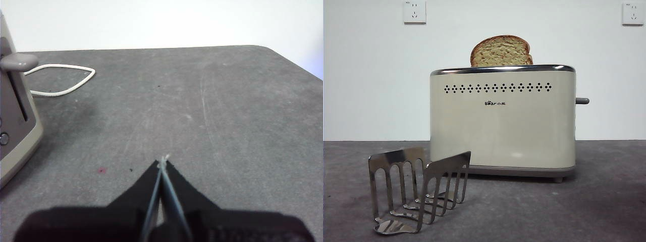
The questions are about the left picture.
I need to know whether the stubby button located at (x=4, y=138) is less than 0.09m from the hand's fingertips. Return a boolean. false
